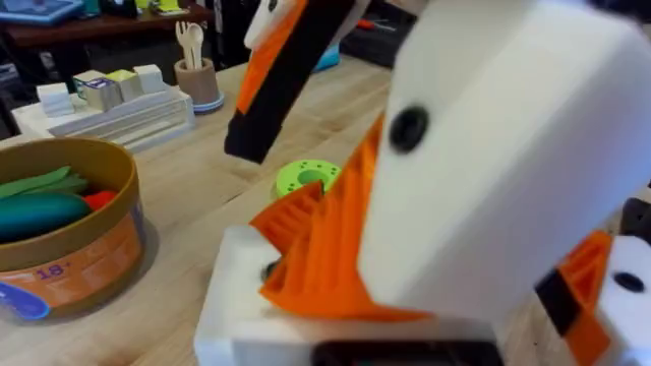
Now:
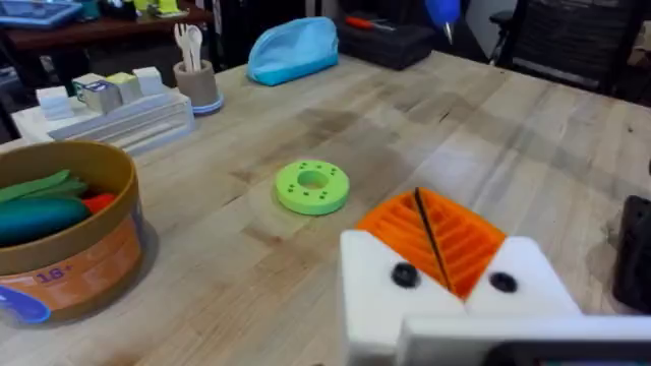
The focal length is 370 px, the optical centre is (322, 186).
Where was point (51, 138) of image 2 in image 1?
[51, 135]
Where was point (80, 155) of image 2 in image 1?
[81, 152]
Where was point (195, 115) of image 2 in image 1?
[196, 113]
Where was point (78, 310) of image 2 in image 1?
[77, 307]
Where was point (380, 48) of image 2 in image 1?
[381, 48]
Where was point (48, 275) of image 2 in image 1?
[47, 271]
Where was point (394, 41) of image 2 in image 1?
[395, 41]
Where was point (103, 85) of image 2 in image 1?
[104, 83]
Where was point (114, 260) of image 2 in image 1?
[114, 258]
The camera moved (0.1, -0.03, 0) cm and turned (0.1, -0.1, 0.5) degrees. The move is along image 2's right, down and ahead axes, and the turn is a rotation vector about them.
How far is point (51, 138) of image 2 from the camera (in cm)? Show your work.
In image 1: (51, 135)
Lens distortion: small
Without the rotation = (51, 135) rotated by (-0.1, 0.1, -0.5) degrees = (52, 138)
Shift in x = 52 − 51 = 1 px, too small to triangulate
Depth by eye ≈ 42.6 cm
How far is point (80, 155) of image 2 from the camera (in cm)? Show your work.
In image 1: (81, 152)
Lens distortion: small
Without the rotation = (81, 152) rotated by (-0.1, 0.1, -0.5) degrees = (82, 155)
Shift in x = 82 − 80 = 2 px, too small to triangulate
Depth by eye ≈ 34.3 cm
